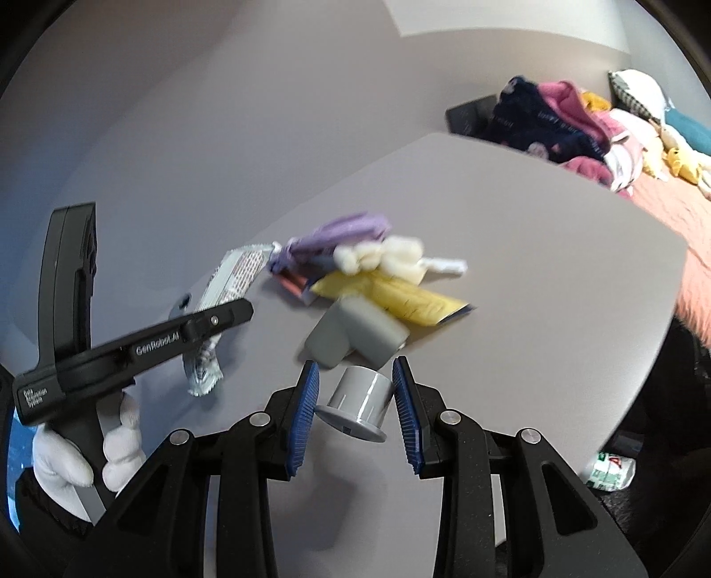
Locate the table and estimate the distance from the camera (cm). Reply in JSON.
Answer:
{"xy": [556, 276], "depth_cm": 19.0}

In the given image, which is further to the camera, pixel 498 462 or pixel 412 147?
pixel 412 147

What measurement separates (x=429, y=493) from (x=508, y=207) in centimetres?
28.6

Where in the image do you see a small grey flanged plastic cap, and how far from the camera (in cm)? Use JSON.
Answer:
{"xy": [362, 400], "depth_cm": 10.0}

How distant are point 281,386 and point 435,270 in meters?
0.171

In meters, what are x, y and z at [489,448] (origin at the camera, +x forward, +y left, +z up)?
(0.065, -0.039, -0.044)

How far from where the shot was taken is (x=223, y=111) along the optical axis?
11.55 inches

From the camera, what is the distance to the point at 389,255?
0.701 ft

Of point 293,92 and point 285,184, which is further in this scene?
point 285,184

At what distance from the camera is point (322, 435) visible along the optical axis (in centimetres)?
18.8

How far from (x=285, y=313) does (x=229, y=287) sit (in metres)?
0.101

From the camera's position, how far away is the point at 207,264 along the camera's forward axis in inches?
16.74

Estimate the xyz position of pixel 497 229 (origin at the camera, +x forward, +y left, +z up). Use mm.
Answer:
(248, -144, 71)

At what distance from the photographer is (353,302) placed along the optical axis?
20.1cm

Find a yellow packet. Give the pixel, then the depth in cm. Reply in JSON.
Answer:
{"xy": [396, 298], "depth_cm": 20.9}

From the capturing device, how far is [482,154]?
352mm

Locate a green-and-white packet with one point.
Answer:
(611, 469)

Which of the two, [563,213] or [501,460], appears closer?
[501,460]

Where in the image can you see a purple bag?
(342, 231)

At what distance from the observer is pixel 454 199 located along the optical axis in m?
0.303

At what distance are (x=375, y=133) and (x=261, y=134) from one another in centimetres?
20.0

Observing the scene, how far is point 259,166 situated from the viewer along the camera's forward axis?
37.4 centimetres
